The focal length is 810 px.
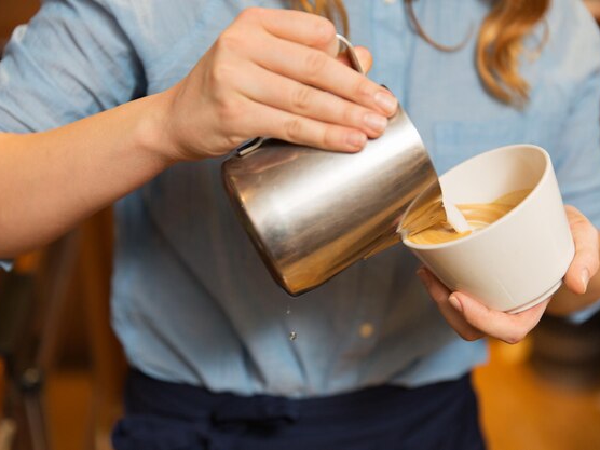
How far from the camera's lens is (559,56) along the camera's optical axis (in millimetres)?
860

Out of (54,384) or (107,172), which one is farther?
(54,384)

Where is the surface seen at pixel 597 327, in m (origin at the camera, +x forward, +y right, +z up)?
(2.08, 0.77, -0.27)

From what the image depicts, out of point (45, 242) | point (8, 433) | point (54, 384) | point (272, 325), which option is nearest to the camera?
point (45, 242)

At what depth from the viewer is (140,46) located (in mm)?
725

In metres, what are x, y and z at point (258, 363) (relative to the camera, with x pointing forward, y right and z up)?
(0.87, -0.04, -0.15)

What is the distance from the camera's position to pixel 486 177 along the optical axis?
0.73 metres

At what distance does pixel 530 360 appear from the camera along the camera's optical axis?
88.0 inches

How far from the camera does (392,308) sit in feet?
2.91

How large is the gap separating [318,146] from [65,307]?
4.35ft

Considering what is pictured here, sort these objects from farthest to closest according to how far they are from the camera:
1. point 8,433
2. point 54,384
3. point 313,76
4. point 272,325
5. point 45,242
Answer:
point 54,384 → point 8,433 → point 272,325 → point 45,242 → point 313,76

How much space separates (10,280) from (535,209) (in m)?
0.85

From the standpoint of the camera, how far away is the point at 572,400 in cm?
212

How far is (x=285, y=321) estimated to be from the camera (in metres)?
0.85

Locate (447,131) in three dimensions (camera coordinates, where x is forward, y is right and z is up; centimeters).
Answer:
(82, 15, 10)

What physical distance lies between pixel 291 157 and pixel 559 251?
0.78 ft

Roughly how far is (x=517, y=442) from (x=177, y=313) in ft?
4.44

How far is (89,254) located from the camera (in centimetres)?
177

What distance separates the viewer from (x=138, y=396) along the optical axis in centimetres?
94

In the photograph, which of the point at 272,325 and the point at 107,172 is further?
the point at 272,325

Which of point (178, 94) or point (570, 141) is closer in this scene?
point (178, 94)

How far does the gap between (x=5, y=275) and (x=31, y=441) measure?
25cm

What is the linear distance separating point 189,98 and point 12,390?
2.15 ft
